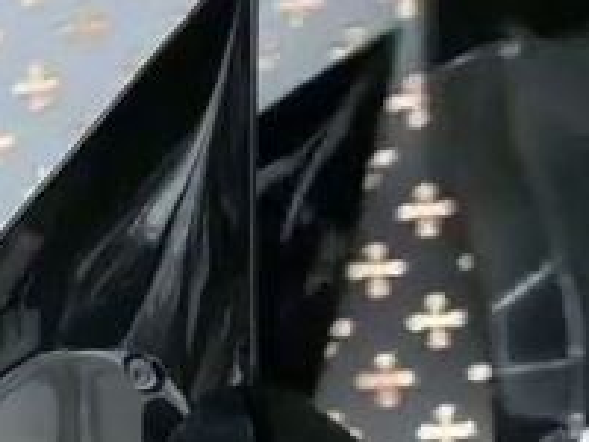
Q: Report the depth value at the point at (228,98). A rough figure will do.
A: 5 inches
Q: Report the depth value at the teardrop plate at (83,369). A rough figure will do.
A: 5 inches
Q: Report the depth value at the point at (540,1). A rough figure will do.
A: 5 inches
Q: Report the depth value at the point at (422,207). A rough figure will do.
A: 6 inches
Q: Report the depth value at the point at (298,22). A rough figure will do.
A: 6 inches
Q: Report the depth value at the point at (195,101). A rough figure will do.
A: 5 inches
Q: How far is the point at (307,216) from me, looking through this camera? A rough figure will do.
A: 6 inches
